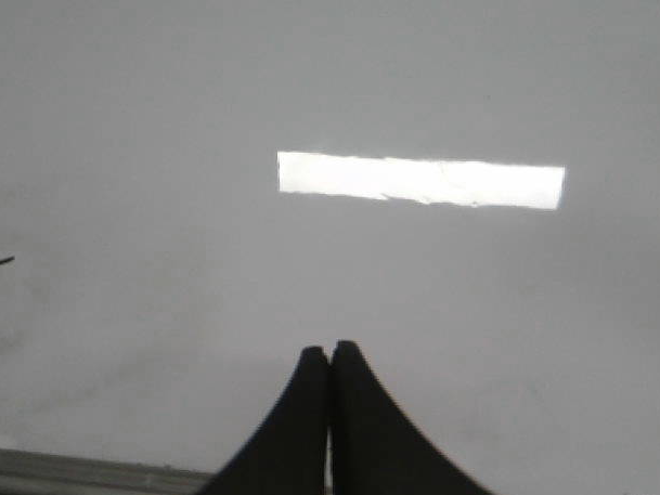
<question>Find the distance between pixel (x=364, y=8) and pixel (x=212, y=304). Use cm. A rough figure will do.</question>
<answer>Somewhere around 21 centimeters.</answer>
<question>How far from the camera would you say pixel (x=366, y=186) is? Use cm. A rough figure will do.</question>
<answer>Around 30 centimeters.</answer>
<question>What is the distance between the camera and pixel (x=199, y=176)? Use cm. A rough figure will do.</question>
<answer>Roughly 30 centimeters from the viewpoint.</answer>
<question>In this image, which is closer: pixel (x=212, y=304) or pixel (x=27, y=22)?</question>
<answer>The nearer one is pixel (x=212, y=304).</answer>
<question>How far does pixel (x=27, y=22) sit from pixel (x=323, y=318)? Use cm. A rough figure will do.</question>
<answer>The distance is about 27 centimeters.</answer>
